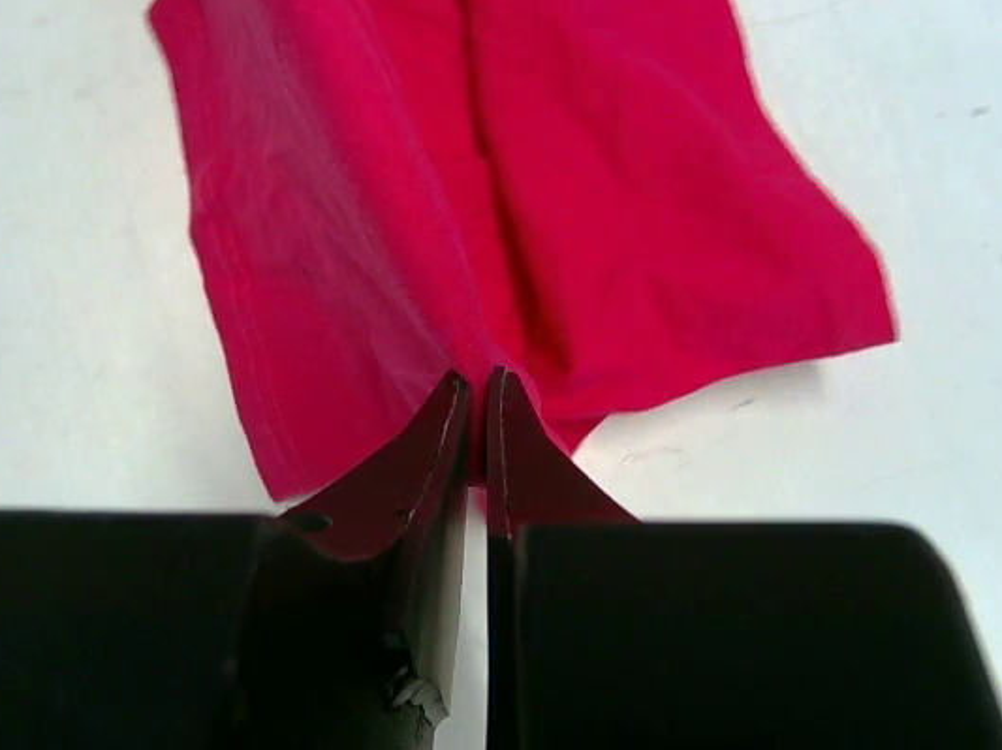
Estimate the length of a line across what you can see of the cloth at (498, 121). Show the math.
True span ≈ 21.5 cm
Edges: (189, 180), (749, 75)
Span in pixels = √((749 - 189)² + (180 - 75)²) = 570 px
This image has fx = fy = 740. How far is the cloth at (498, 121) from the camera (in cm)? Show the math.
Depth = focal length × true span / span in pixels = 740 × 21.5 / 570 = 27.9 cm
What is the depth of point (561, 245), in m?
0.249
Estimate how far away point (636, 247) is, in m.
0.248
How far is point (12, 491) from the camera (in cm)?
24.7
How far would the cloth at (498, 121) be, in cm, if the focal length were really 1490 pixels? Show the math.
Depth = focal length × true span / span in pixels = 1490 × 21.5 / 570 = 56.2 cm
